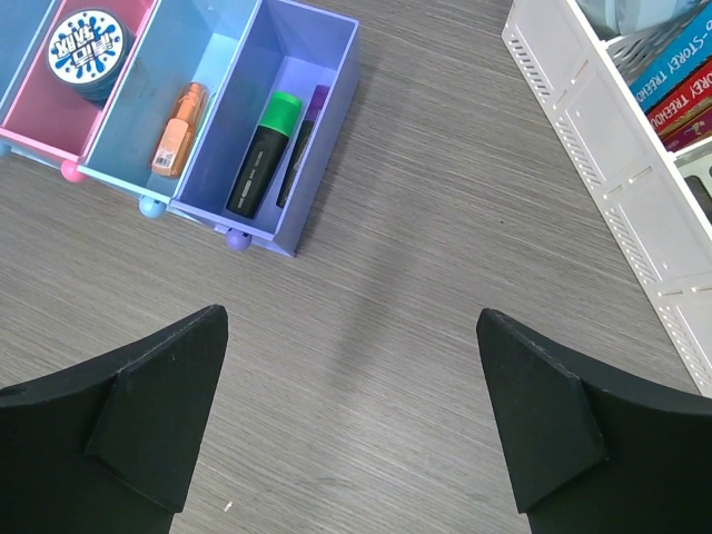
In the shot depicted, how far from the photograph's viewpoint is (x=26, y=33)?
0.373 metres

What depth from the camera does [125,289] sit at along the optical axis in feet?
1.186

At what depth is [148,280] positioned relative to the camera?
361 mm

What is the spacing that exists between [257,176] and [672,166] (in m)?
0.280

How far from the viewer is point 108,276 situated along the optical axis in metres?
0.364

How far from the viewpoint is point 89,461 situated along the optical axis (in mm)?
74

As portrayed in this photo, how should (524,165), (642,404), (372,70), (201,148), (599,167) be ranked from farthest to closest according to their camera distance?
(372,70), (524,165), (599,167), (201,148), (642,404)

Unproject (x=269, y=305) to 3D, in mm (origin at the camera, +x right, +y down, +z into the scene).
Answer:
(-70, 31, 349)

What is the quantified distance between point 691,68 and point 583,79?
0.191 feet

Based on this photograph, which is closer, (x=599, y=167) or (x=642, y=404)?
(x=642, y=404)

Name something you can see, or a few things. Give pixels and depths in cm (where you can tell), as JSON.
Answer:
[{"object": "green highlighter", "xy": [265, 154], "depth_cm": 34.6}, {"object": "large white slanted file rack", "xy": [601, 145], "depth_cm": 30.2}, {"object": "orange highlighter", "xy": [179, 130], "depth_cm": 35.7}, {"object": "purple tray", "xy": [334, 78]}]

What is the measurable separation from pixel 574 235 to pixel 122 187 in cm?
33.5

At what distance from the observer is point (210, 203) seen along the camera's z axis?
0.330m

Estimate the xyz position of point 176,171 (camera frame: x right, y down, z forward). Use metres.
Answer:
(-0.148, -0.077, 0.354)

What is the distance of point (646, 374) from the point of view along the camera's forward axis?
12.55 inches

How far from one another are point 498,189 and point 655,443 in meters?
0.308

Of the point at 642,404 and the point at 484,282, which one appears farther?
the point at 484,282

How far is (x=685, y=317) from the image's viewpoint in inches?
11.59
